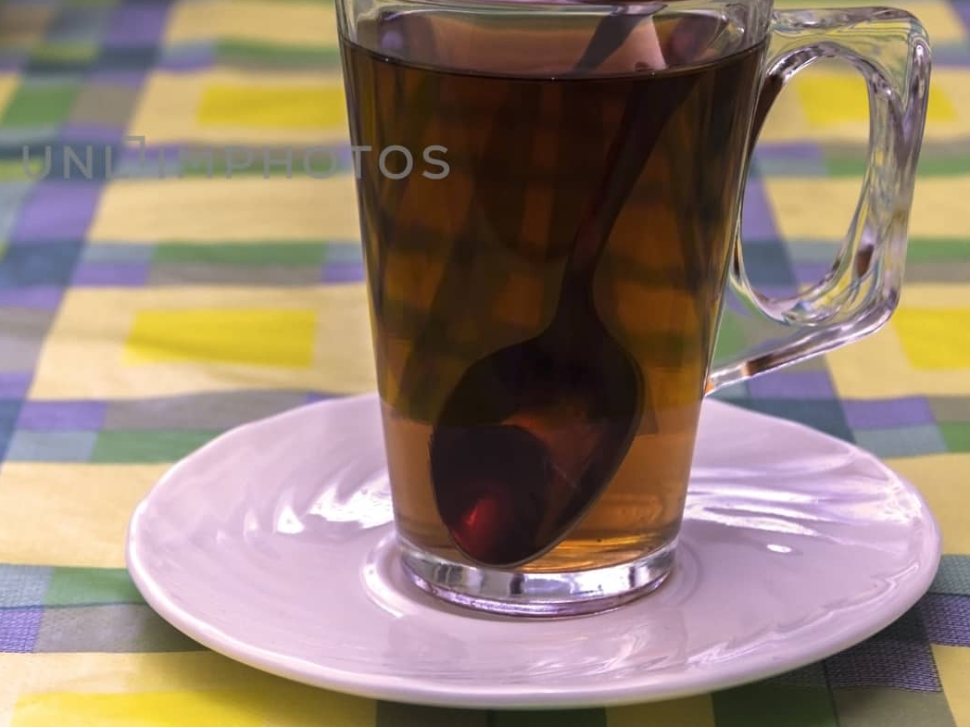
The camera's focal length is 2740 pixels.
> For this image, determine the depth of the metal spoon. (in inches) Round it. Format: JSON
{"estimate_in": 18}
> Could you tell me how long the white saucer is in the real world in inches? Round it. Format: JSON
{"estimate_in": 5}
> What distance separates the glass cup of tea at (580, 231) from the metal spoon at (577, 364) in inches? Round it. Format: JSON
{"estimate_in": 1}
